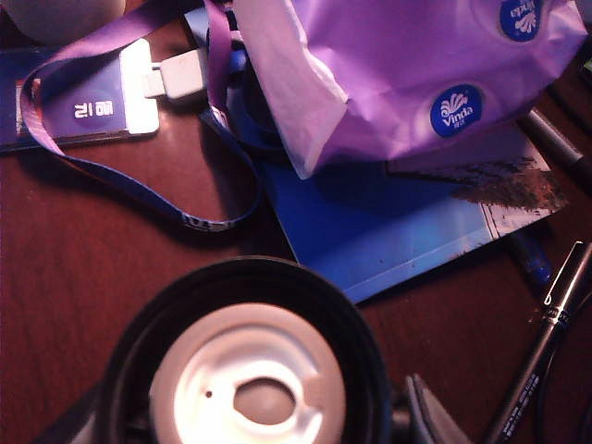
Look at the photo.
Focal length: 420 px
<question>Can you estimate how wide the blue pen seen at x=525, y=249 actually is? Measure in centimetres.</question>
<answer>1.4 cm.</answer>
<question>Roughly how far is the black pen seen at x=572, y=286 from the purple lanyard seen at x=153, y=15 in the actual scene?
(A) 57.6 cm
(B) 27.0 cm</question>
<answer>B</answer>
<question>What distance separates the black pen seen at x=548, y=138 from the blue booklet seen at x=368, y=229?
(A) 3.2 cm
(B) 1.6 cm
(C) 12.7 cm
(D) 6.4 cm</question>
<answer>C</answer>
